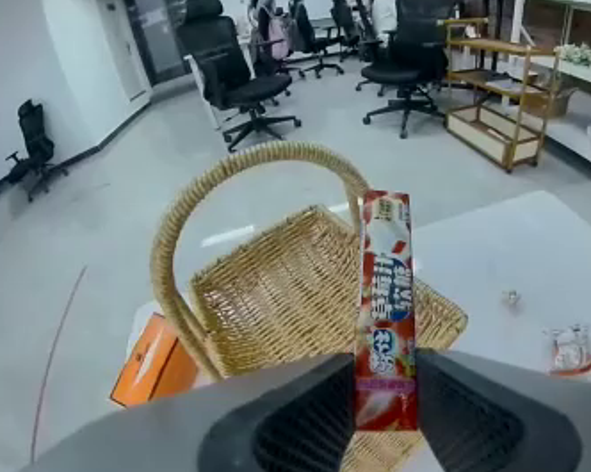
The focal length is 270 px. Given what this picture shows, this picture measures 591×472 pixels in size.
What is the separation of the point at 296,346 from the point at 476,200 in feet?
4.171

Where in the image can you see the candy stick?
[387, 275]

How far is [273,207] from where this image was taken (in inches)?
58.00

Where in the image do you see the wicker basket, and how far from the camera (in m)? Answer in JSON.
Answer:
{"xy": [273, 285], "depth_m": 0.266}

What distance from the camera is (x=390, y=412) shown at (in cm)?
9.4

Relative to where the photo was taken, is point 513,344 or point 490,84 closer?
point 513,344

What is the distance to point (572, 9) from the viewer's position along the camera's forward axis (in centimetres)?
87.8

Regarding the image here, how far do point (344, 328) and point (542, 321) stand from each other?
0.353 m

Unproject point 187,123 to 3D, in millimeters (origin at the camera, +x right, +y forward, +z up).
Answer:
(-1327, 3125, 1288)

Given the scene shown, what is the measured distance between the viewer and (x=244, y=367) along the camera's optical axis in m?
0.210

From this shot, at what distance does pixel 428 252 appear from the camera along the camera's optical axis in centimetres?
46.3

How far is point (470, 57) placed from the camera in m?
2.082

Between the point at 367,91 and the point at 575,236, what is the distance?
2825 millimetres

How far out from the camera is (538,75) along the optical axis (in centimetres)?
113.7

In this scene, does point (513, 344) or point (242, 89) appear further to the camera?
point (242, 89)

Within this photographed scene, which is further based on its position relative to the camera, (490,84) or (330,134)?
(330,134)

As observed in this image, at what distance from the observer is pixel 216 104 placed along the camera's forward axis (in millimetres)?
1856

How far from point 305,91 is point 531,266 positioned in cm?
334.3

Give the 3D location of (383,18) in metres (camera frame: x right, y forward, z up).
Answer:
(0.706, 2.029, 2.094)
